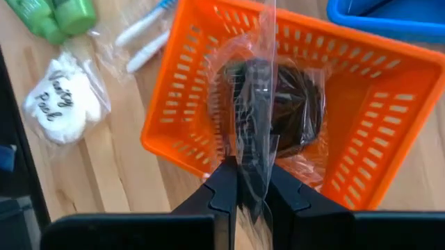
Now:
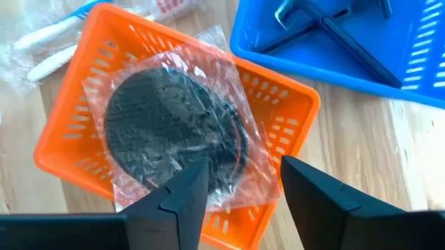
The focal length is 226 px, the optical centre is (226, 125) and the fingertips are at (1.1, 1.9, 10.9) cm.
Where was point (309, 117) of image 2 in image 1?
[436, 89]
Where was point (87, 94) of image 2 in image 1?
[177, 80]
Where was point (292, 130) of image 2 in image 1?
[404, 107]
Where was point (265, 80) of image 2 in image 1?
[371, 48]
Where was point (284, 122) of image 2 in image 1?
[390, 98]
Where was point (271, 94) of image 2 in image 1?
[373, 65]
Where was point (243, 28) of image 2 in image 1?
out of view
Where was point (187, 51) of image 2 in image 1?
[272, 24]
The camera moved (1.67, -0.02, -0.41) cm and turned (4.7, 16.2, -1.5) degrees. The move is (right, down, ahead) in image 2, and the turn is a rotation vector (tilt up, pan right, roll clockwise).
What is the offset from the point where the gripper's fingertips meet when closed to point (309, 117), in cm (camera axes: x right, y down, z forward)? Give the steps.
Same point in image 1: (436, 89)
Lens distortion: small
Corrected for the turn = (436, 89) rotated by (-4.7, -16.2, 1.5) degrees = (339, 116)
Shift in x = 339 - 309 = 30 px
Pixels from centre = 339 - 226 = 113 px
Depth = (focal length * move right - pixels from centre * move ahead) / shift = (226 * 1.67 - 113 * (-0.41)) / 30 = (377.42 - (-46.33)) / 30 = 423.75 / 30 = 14.1 cm
Right of the camera = (x - centre x) * depth / focal length = (309 - 226) * 14.1 / 226 = 5.2 cm
Down from the camera = (y - centre y) * depth / focal length = (117 - 125) * 14.1 / 226 = -0.5 cm
From the fingertips = (right, down, depth) - fingertips = (5.2, -0.5, 14.1) - (1.1, 1.9, 10.9) = (4.1, -2.4, 3.2) cm
Is that point where the fingertips would close? no
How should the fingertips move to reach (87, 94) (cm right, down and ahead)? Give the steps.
Same point in image 1: (177, 80)
Lens distortion: small, but the parallax is too slight for a reliable depth
Estimated depth ≈ 14.8 cm
Right of the camera = (x - centre x) * depth / focal length = (87 - 226) * 14.8 / 226 = -9.1 cm
Down from the camera = (y - centre y) * depth / focal length = (94 - 125) * 14.8 / 226 = -2.0 cm
From the fingertips = (right, down, depth) - fingertips = (-9.1, -2.0, 14.8) - (1.1, 1.9, 10.9) = (-10.2, -3.9, 3.9) cm
Is that point where the fingertips would close? no
